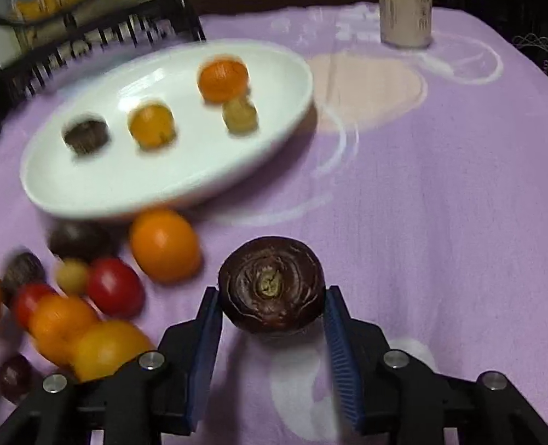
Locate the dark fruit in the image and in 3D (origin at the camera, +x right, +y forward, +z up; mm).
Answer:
[272,285], at (-1, 118, -22)

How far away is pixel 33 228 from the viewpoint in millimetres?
223

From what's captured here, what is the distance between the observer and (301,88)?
0.238m

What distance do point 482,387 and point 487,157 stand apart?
7.09 inches

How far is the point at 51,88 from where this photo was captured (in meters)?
0.441

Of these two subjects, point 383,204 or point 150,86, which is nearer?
point 383,204

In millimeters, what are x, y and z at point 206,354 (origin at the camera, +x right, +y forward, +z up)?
(-20, 92, -39)

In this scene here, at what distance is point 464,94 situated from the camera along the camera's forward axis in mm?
248

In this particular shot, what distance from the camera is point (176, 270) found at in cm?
16.2

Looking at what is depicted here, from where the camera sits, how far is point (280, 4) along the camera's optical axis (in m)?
0.941

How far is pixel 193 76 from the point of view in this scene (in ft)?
1.075

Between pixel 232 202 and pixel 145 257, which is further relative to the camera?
pixel 232 202

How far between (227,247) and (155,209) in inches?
1.78

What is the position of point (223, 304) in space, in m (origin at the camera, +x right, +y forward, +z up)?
(-0.019, 0.121, -0.030)

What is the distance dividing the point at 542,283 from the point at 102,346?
207 mm

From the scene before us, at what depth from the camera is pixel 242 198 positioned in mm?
210

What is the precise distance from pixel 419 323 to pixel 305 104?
15.0cm
